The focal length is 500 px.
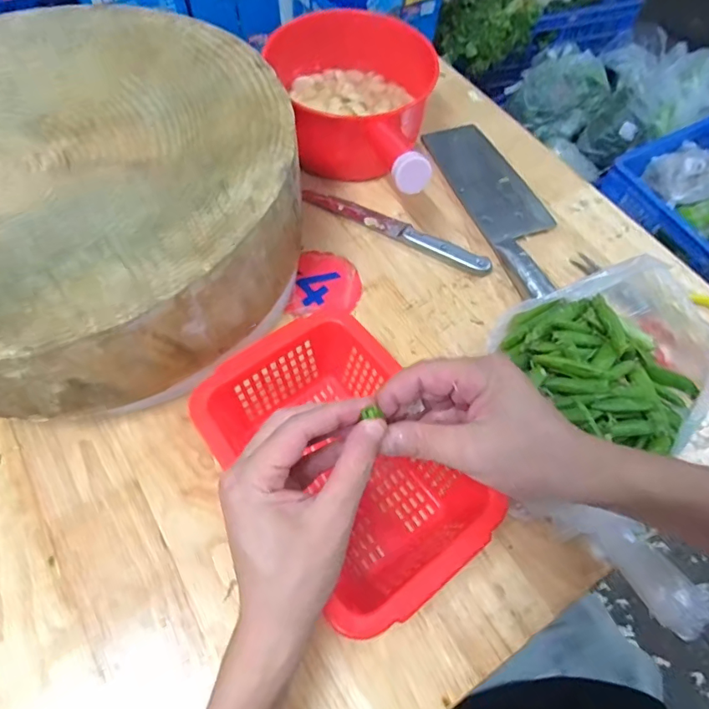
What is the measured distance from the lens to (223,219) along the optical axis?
0.386 meters

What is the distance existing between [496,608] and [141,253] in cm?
39.0

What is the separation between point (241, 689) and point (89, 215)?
0.348 m

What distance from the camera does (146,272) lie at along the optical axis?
1.185ft

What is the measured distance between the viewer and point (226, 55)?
488mm

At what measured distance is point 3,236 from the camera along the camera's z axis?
1.251ft

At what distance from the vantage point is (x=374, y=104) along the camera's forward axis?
636mm

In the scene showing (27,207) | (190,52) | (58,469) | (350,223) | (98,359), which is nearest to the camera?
(98,359)

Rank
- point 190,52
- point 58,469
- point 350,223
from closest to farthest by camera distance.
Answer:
point 58,469 < point 190,52 < point 350,223

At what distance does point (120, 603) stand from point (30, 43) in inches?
20.80

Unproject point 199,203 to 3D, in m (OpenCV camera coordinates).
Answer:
(-0.123, -0.119, 0.395)

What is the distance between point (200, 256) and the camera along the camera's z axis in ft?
1.210

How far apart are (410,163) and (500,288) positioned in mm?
180

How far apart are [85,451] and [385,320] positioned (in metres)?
0.313

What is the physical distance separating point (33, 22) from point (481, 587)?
0.685 m

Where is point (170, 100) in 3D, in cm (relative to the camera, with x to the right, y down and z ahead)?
(-17.2, -23.6, 46.6)

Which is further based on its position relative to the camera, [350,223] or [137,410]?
[350,223]

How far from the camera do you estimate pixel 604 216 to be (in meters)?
0.617

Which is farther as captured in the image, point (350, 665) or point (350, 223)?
point (350, 223)

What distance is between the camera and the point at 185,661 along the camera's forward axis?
378 millimetres

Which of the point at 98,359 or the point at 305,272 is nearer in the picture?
the point at 98,359

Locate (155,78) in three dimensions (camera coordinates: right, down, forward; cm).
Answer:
(-19.1, -26.5, 48.0)

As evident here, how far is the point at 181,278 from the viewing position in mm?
362
